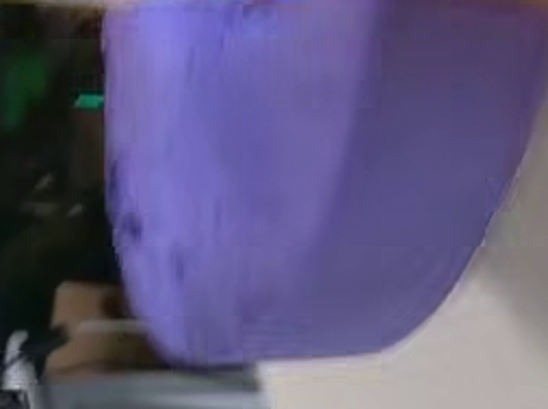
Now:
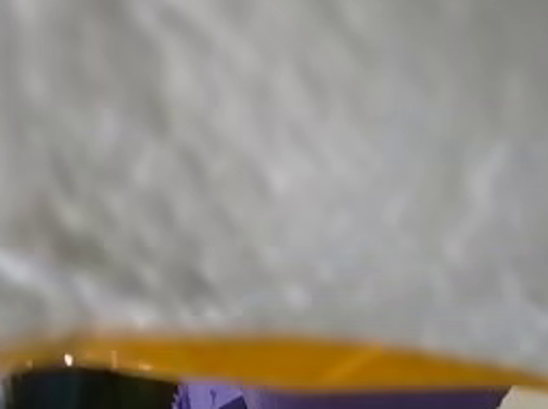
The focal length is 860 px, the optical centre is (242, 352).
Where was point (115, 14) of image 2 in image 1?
out of view
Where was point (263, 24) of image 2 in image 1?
out of view
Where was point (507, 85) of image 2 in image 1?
out of view
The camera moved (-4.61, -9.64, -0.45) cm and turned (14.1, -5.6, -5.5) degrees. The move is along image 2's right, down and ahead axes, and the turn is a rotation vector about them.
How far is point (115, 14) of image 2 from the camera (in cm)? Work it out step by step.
Same point in image 1: out of view, so can't triangulate
Depth ≈ 5.2 cm
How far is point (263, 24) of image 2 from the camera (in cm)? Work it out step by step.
Same point in image 1: out of view, so can't triangulate
Depth ≈ 5.2 cm
